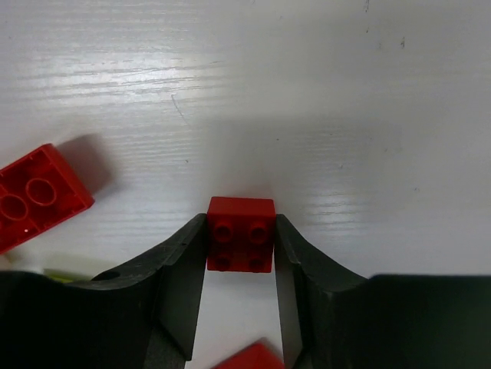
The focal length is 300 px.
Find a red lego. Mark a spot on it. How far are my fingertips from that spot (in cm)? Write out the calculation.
Where the fingertips would meet: pixel (240, 221), depth ~ 14.9 cm
Red lego: pixel (43, 194), depth ~ 13.0 cm
Ahead = object depth - fingertip depth = 13.0 - 14.9 = -1.9 cm
Right of the fingertips ~ -8.6 cm
Down from the fingertips ~ -1.4 cm
Total distance = sqrt(ahead**2 + right**2 + down**2) = sqrt((-1.9)**2 + (-8.6)**2 + (-1.4)**2) = 8.9 cm
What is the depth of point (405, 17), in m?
0.12
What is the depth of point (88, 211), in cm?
15.4
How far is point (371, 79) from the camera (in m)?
0.13
